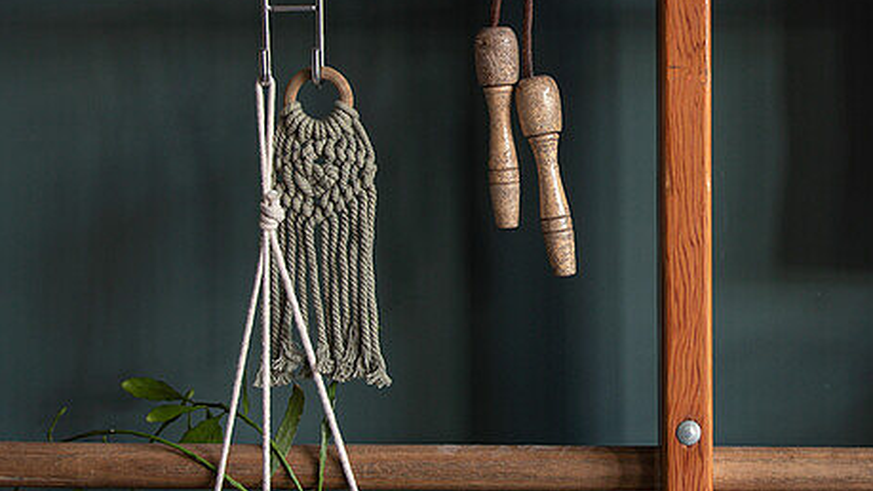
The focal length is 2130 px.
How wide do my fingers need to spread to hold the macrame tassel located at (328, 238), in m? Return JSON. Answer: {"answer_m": 0.07}
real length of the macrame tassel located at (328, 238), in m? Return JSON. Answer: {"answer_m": 0.24}
